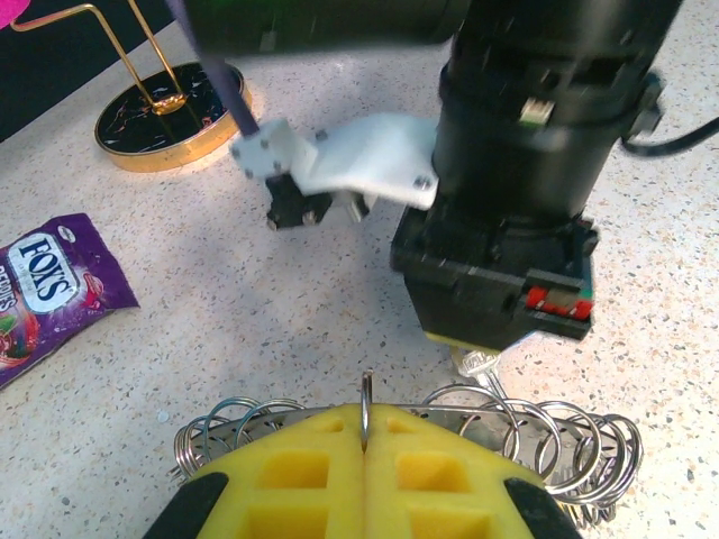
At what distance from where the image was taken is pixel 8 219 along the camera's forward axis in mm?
401

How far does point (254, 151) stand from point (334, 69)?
0.335 meters

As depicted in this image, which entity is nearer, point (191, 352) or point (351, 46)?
point (351, 46)

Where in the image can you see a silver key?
[481, 362]

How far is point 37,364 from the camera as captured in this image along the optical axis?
0.297 meters

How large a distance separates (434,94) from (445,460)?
0.379 meters

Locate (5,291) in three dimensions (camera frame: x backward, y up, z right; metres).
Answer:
(-0.302, -0.016, -0.248)

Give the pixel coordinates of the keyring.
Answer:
(364, 387)

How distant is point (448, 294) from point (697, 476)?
0.145 meters

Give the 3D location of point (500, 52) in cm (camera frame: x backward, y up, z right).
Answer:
(-11.3, 5.6, 3.7)

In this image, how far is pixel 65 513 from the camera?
0.773 ft

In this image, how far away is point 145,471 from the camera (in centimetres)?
24.1

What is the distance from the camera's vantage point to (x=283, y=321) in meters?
0.282

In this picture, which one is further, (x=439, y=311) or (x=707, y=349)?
(x=707, y=349)

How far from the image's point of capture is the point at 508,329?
0.570 ft

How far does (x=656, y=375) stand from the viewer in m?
0.221

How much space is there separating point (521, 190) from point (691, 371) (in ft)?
0.543

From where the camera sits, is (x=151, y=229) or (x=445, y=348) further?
(x=151, y=229)

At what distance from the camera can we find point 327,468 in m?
0.070
